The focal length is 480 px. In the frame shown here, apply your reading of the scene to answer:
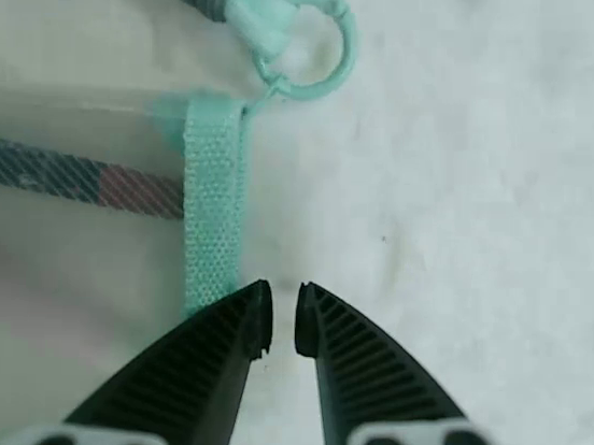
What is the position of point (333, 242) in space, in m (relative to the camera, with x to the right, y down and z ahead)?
(0.012, 0.007, 0.164)

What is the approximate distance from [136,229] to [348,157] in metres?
0.071

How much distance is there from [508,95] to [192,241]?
104 millimetres

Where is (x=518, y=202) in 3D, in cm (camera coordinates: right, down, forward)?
(7.3, -0.7, 16.1)

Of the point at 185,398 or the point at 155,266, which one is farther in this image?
the point at 155,266

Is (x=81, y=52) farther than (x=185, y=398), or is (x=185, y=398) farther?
(x=81, y=52)

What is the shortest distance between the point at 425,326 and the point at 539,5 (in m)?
0.108

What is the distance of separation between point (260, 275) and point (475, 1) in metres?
0.107

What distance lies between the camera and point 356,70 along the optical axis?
14.8 centimetres

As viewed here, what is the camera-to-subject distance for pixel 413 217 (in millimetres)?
162

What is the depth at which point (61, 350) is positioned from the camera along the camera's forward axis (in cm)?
16.0

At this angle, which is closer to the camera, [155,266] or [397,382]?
[397,382]

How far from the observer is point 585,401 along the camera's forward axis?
18.0 cm

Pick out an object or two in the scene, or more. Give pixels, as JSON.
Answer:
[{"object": "teal ring", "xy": [309, 42]}]

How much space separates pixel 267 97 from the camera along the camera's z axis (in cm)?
14.4

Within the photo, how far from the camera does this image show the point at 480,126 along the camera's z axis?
15.2 cm

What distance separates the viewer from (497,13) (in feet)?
0.468

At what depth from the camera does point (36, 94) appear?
140 millimetres
